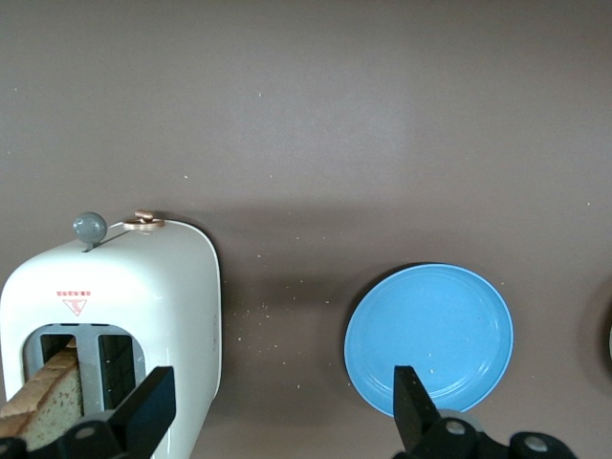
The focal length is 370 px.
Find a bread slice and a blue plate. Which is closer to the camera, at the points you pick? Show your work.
Bread slice: at (45, 406), depth ~ 24.2 cm
Blue plate: at (434, 317), depth ~ 44.3 cm
Comparison: 24.2 < 44.3
Answer: bread slice
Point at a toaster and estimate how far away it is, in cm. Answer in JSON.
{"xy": [135, 294], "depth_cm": 26.6}
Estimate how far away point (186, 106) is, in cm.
39.6
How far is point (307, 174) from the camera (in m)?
0.413
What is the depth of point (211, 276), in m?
0.390
